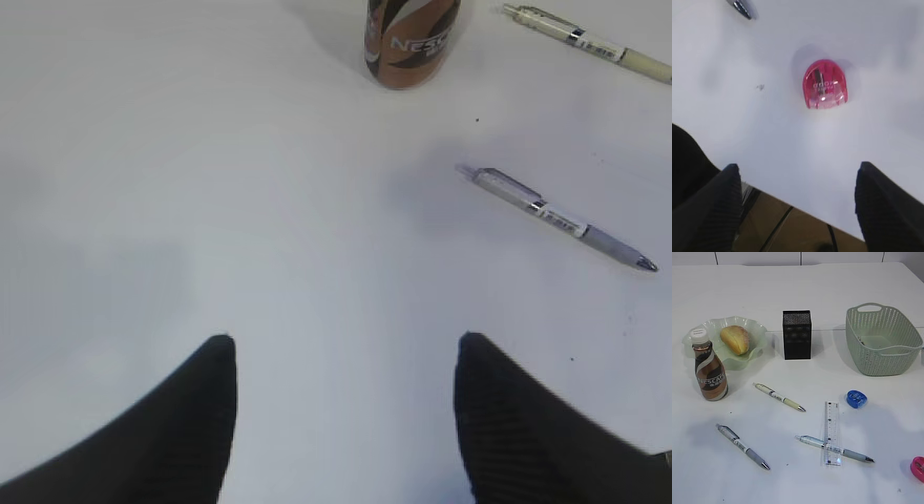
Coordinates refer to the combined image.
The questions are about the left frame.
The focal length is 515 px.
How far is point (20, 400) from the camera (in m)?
0.340
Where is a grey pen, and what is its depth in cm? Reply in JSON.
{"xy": [556, 220], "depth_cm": 36.1}
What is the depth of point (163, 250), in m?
0.360
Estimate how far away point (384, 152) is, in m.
0.375
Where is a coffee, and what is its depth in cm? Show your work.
Position in the image: (412, 40)
Edge pixels: (364, 45), (447, 45)
Apparent size = 447 - 364 = 83 px
Actual size ≈ 5.6 cm
Depth = focal length × actual size / apparent size = 515 × 5.6 / 83 = 34.7 cm
